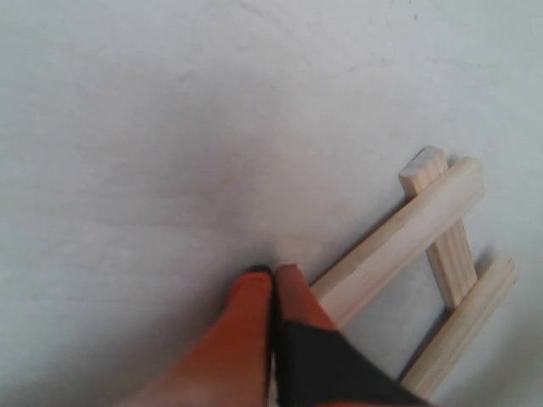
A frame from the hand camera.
**distance from camera to the surface at column 444, row 382? Roughly is fine. Say it as you would aloud.**
nine inches

**Could you tell me how far apart the surface at column 413, row 236 and the surface at column 170, row 393 really are? Roughly is fine. Say it as you would aloud.**
four inches

**Tell me which of the surface at column 480, row 43 and the surface at column 170, row 393 is more distant from the lens.**
the surface at column 480, row 43

**What's nearer the camera in this picture, the surface at column 208, row 134 or the surface at column 413, row 236?**
the surface at column 208, row 134

**Could you check which is nearer to the camera, the surface at column 445, row 317 or the surface at column 93, row 169?**
the surface at column 93, row 169

